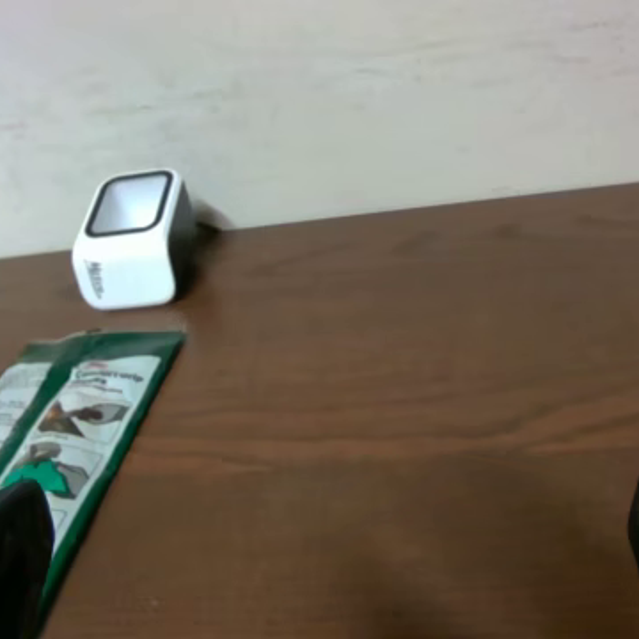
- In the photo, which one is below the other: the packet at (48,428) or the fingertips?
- The fingertips.
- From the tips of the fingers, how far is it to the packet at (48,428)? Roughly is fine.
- Roughly 32 cm.
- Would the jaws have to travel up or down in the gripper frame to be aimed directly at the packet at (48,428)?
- Down.
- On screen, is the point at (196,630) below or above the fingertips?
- Below.
